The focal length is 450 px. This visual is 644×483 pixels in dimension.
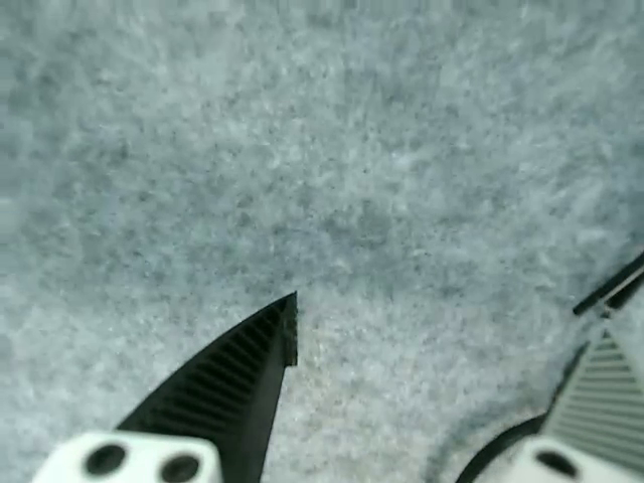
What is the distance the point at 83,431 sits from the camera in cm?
14.3

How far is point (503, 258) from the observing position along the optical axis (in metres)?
0.119

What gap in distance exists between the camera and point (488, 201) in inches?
4.47

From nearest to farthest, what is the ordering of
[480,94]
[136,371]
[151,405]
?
[151,405] < [480,94] < [136,371]

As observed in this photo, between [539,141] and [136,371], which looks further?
[136,371]

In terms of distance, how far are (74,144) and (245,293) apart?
56mm

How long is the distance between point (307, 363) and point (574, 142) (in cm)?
9.0

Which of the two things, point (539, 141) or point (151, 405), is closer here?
point (151, 405)

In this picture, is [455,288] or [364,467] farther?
[364,467]

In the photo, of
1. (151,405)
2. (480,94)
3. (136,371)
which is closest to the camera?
(151,405)

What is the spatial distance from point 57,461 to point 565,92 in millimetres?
122

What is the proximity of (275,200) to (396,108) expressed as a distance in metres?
0.037

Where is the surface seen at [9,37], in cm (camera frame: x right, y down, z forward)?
(-7.2, -4.7, 10.4)

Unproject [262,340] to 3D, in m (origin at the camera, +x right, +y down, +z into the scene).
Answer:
(-0.014, 0.024, 0.110)

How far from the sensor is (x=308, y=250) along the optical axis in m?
0.119

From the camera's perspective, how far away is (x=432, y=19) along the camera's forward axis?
3.94 inches

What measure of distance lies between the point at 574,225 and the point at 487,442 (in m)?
0.071

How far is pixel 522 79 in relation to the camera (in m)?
0.104

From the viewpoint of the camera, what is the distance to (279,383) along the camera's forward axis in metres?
0.112

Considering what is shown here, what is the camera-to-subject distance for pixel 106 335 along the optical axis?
131 millimetres

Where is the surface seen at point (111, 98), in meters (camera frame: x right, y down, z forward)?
(-0.050, -0.034, 0.108)

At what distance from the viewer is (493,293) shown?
4.81 inches

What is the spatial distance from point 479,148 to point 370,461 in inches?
3.95
